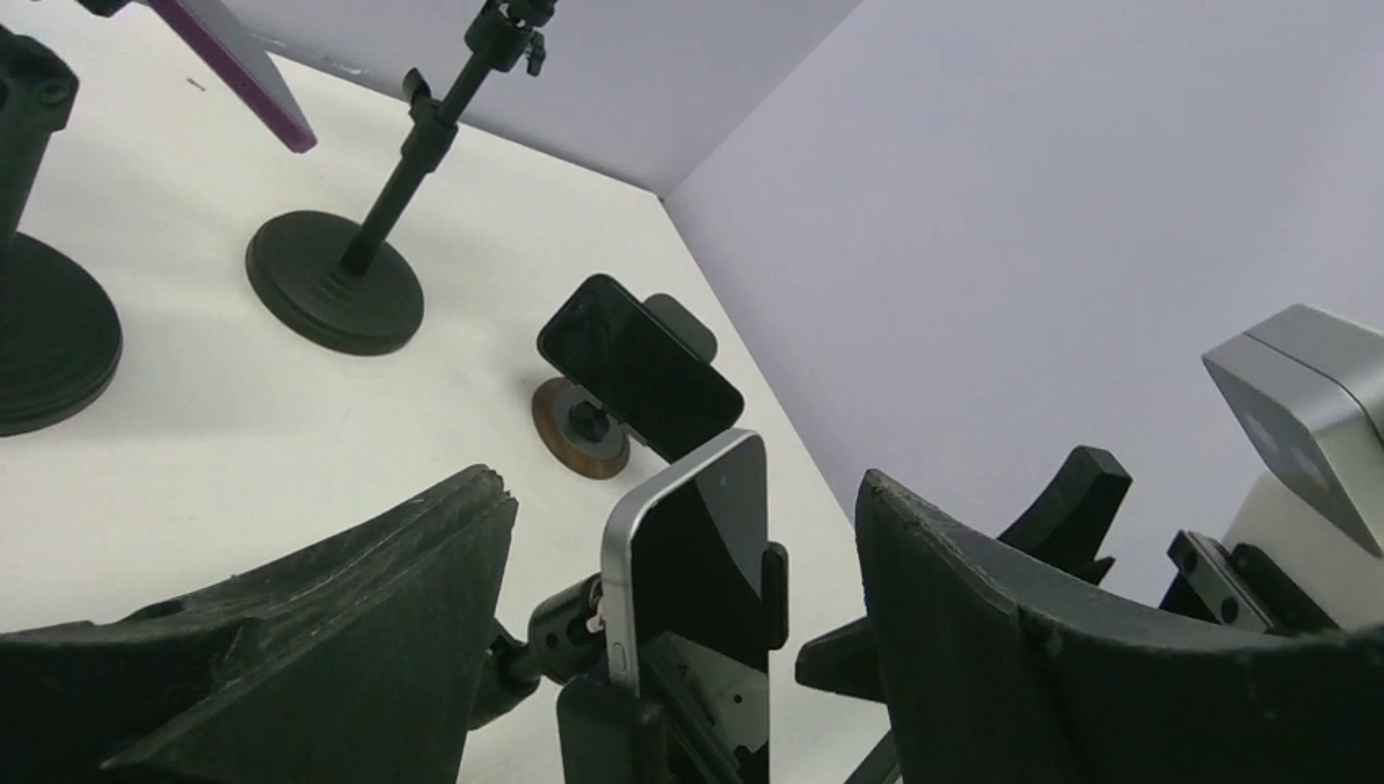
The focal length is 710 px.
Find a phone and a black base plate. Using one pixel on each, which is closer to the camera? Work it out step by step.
Phone: at (607, 343), depth: about 50.3 cm
Black base plate: at (353, 311), depth: about 45.0 cm
Depths: 45.0 < 50.3
Closer: black base plate
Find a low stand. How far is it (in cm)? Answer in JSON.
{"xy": [59, 322], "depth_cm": 32.1}
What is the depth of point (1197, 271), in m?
0.667
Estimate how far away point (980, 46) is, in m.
0.773
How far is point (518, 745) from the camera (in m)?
0.381
